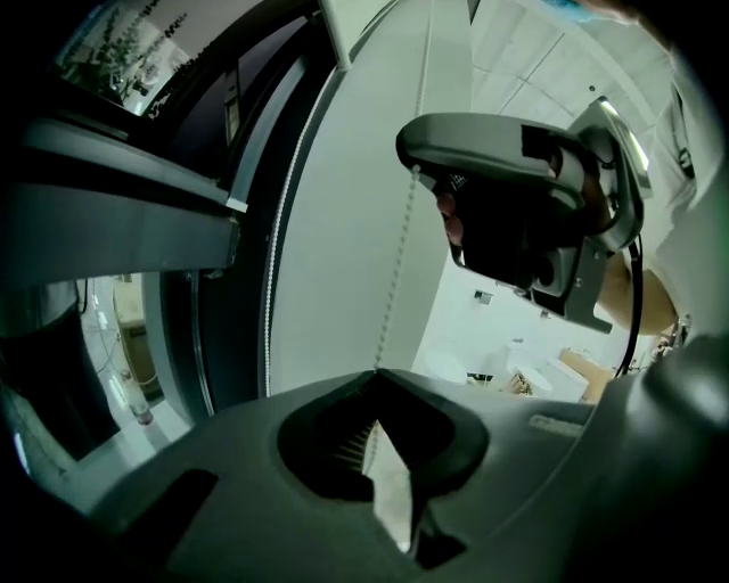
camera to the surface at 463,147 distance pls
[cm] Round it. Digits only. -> 6
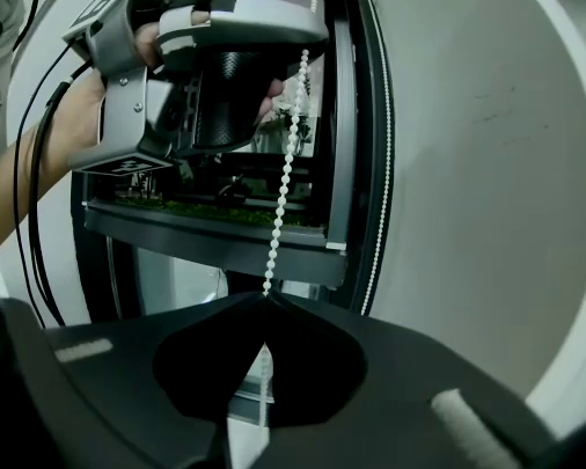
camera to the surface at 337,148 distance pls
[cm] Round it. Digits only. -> 26
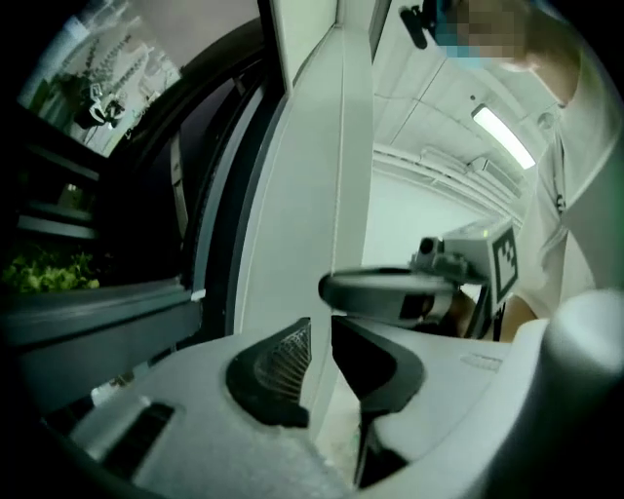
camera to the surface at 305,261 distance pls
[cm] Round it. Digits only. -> 27
